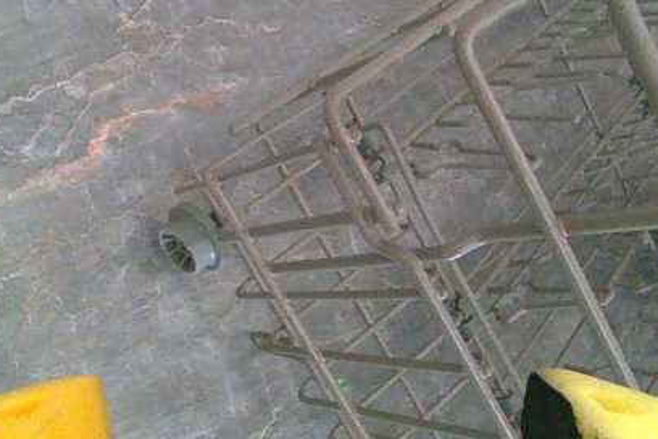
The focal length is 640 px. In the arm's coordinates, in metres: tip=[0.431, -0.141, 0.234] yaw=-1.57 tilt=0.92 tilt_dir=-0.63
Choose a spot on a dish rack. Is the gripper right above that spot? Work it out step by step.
Dish rack: pixel (479, 204)
Going straight down, the gripper lands at: (1, 357)
Offset right in the image: about 0.305 m
Offset up in the image: about 0.097 m
Image right, in the arm's axes = (cos(yaw), sin(yaw)) = (cos(-1.57), sin(-1.57)) = (0.001, -1.000)
Image up, in the arm's axes = (-sin(yaw), cos(yaw)) = (1.000, 0.001)
Move = offset right * image right + offset up * image up = 0.305 * (0.001, -1.000) + 0.097 * (1.000, 0.001) = (0.097, -0.305) m
Target = tip + move = (0.431, -0.141) + (0.097, -0.305) = (0.528, -0.446) m
Length of the move = sqrt(0.097^2 + (-0.305)^2) = 0.320 m
Lined up (within 0.02 m)? 0.320 >= 0.02, so no
